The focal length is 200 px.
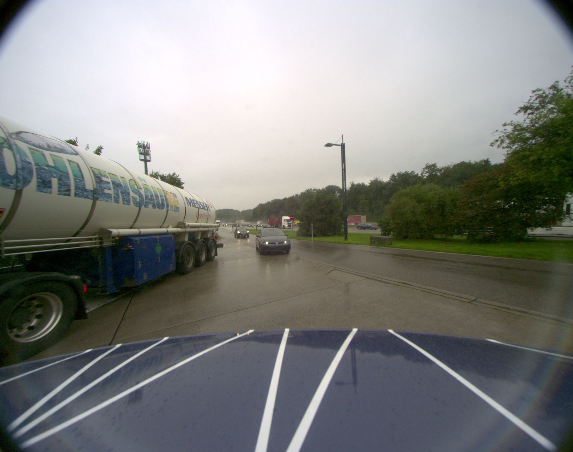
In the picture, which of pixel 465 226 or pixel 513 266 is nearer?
pixel 513 266

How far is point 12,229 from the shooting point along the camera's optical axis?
265 centimetres

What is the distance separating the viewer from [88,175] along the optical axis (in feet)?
12.3

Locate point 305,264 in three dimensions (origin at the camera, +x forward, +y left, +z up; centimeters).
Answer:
(858, -77, -154)

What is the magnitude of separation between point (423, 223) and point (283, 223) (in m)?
52.2

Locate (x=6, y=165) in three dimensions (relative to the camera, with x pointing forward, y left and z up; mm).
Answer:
(2560, 3579, 801)

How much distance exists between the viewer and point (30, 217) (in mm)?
2805

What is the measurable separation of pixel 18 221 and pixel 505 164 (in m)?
16.6

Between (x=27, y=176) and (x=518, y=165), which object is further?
(x=518, y=165)

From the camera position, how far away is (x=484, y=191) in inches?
465

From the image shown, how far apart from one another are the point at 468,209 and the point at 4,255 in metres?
17.0

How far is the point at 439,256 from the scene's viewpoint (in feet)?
30.1

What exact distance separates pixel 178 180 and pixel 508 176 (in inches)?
1178

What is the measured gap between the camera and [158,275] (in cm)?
541

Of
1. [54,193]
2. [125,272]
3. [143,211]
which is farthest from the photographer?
[143,211]

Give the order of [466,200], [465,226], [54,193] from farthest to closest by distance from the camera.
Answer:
[465,226], [466,200], [54,193]

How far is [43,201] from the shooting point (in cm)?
291

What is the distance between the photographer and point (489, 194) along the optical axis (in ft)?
37.2

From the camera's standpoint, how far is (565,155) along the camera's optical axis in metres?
7.50

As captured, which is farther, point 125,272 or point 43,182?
point 125,272

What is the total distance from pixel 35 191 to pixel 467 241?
18.7m

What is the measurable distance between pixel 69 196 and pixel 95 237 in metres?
0.99

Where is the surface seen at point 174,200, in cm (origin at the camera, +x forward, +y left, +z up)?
(662, 373, 92)
